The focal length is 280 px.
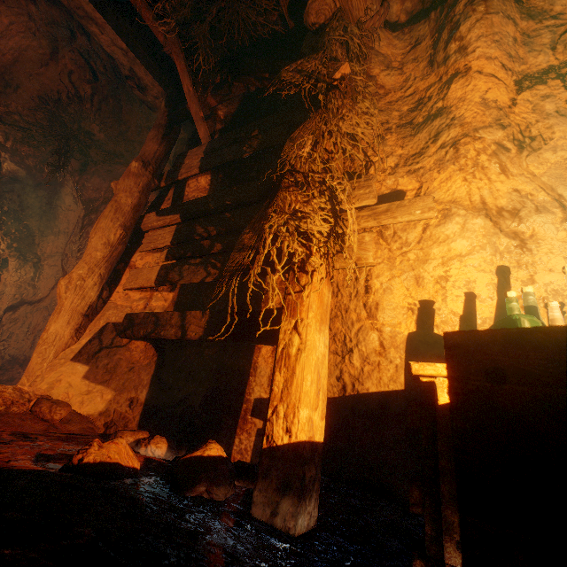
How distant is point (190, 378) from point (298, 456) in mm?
1545

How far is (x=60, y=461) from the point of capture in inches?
55.1

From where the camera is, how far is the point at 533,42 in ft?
6.73

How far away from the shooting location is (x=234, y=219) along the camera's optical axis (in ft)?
8.68

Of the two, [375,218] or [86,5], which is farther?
[86,5]

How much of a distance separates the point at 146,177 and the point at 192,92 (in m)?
1.20

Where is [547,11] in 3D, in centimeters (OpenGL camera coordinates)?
(194, 200, -208)

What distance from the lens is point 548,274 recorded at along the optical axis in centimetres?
175

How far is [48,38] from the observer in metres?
3.95

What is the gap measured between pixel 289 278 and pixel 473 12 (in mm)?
2411

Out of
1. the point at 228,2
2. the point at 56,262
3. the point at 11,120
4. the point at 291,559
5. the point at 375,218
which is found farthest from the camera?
the point at 56,262

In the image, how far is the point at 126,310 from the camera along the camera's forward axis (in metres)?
2.96

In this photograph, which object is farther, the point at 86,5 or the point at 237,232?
the point at 86,5

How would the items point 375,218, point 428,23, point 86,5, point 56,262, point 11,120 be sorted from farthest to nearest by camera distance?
point 56,262
point 11,120
point 86,5
point 428,23
point 375,218

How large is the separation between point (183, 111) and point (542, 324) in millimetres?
4408

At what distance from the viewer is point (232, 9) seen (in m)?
3.15

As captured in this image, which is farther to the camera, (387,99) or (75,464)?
(387,99)

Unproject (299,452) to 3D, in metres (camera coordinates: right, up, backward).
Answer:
(0.07, -0.73, -1.23)

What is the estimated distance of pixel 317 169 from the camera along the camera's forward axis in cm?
183

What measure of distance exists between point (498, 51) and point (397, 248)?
154 cm

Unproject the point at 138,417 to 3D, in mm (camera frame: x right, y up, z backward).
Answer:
(-1202, -1114, -2354)

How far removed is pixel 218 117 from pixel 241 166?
1010 millimetres

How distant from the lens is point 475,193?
1876 mm
